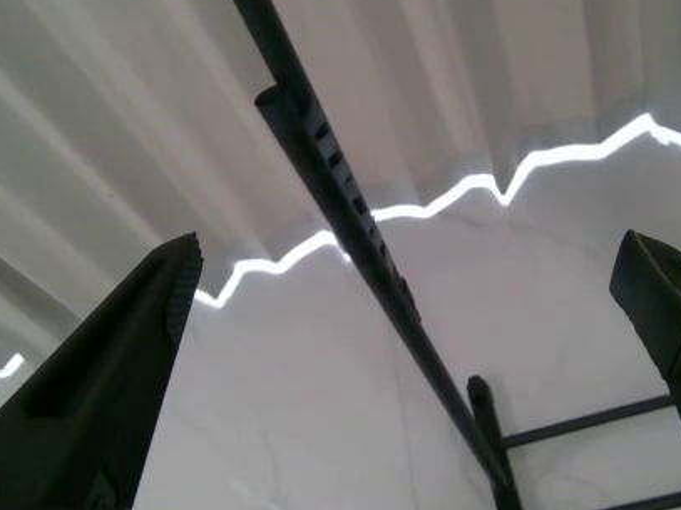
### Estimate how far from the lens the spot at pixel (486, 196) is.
124.3 centimetres

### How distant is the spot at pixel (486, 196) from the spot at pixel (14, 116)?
95.9 centimetres

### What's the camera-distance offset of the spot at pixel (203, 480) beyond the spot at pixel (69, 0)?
18.2 centimetres

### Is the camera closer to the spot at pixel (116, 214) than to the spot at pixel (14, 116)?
no

